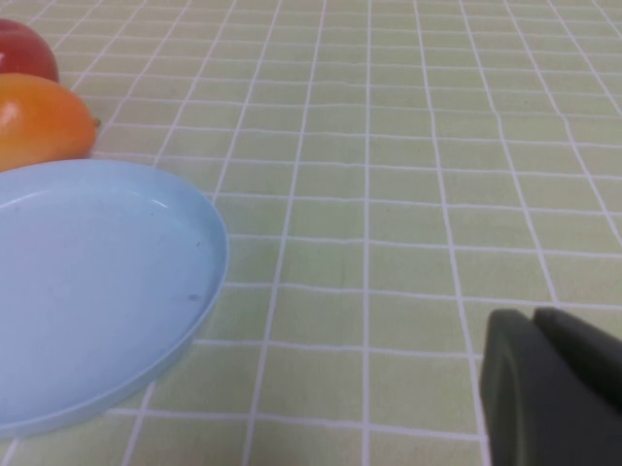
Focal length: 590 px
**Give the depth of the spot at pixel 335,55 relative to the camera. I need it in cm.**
55.4

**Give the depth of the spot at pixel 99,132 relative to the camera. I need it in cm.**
44.1

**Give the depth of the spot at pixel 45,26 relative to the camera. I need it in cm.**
58.7

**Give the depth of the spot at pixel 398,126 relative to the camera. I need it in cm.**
45.8

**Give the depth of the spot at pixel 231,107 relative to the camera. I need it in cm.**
47.6

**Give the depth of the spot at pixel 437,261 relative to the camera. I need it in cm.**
34.3

